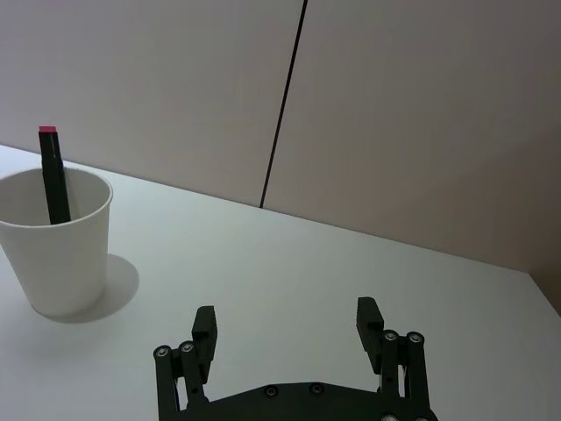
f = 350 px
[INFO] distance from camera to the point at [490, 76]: 388 millimetres
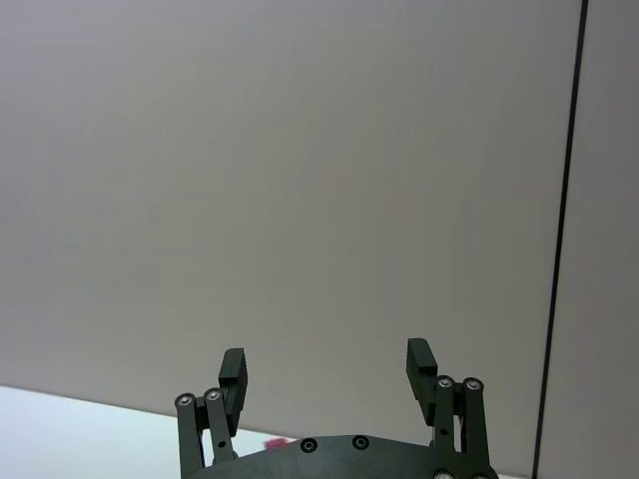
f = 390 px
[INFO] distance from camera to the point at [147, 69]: 378 millimetres
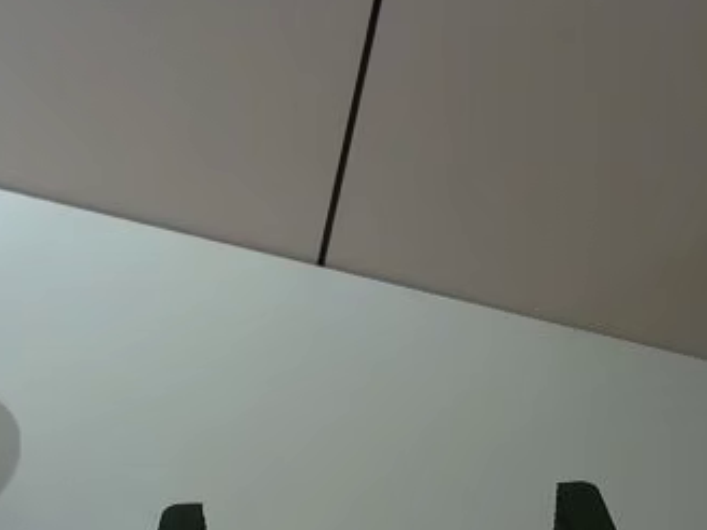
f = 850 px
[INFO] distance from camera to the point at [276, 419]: 413 millimetres
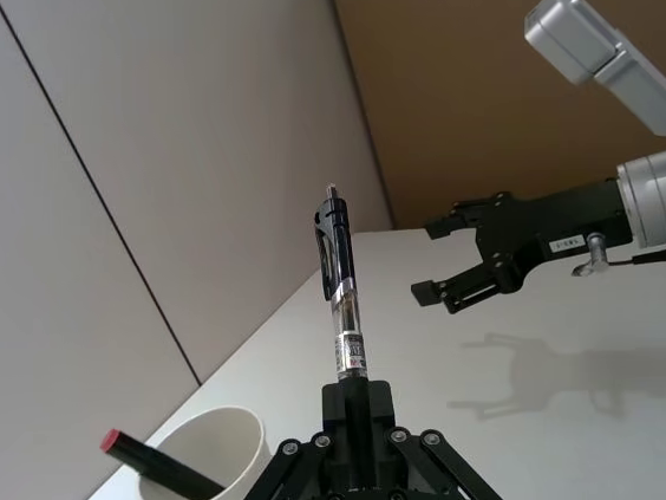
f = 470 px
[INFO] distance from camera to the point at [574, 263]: 613 millimetres
